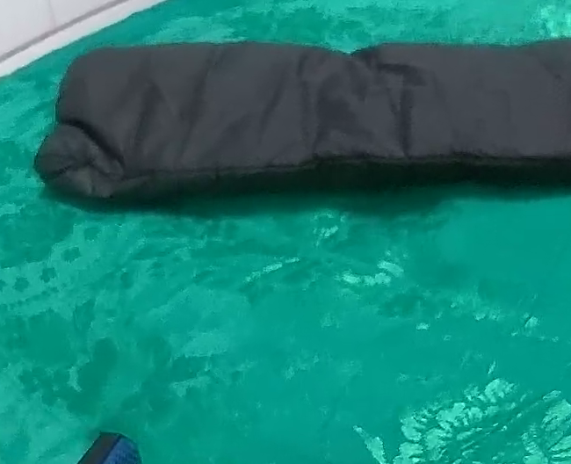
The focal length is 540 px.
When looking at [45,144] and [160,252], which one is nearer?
[160,252]

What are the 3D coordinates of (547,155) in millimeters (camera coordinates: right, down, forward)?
(111, -35, 213)

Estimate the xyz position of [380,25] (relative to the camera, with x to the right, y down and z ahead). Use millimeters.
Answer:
(77, -179, 441)

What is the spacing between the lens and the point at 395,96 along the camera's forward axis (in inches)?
10.22

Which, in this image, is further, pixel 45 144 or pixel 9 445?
pixel 45 144

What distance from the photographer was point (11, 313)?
8.67 inches

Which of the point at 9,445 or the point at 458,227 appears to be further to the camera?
the point at 458,227

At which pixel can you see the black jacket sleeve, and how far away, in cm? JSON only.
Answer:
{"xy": [413, 117], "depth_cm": 24.2}

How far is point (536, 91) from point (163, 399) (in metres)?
0.227

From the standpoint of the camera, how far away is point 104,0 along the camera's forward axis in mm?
1759

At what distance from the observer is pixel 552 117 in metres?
0.232

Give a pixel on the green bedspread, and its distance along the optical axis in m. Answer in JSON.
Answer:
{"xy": [281, 337], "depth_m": 0.182}

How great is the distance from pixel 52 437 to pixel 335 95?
0.201m

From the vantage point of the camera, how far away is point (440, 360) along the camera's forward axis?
0.533 feet

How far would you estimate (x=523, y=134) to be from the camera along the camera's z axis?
0.224 meters

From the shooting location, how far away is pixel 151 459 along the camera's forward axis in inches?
6.04

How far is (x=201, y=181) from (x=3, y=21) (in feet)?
5.575

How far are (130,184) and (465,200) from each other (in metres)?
0.157

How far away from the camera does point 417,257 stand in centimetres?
20.3
